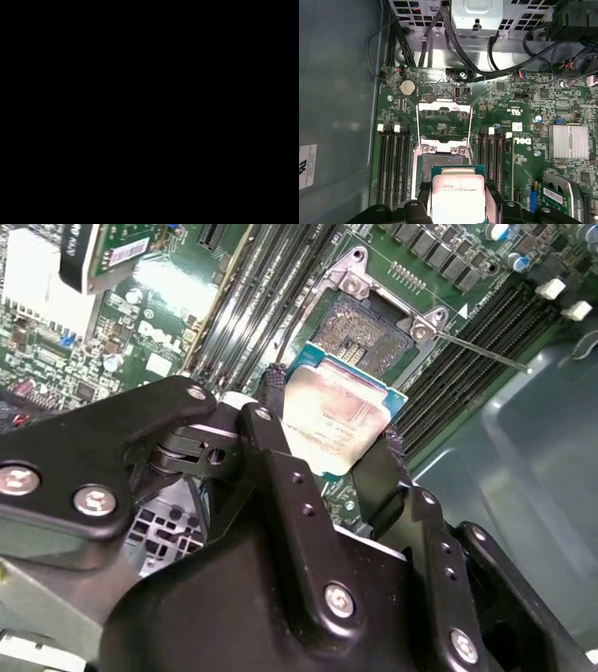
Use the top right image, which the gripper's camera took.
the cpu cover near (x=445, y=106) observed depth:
203 mm
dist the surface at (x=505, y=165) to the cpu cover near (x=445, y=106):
103 mm
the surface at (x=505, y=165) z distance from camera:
224 mm
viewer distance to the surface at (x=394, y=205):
228 mm
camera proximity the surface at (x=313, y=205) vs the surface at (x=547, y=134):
the surface at (x=313, y=205)
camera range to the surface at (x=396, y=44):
273 mm
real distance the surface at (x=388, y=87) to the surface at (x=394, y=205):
152 mm
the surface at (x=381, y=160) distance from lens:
233 mm
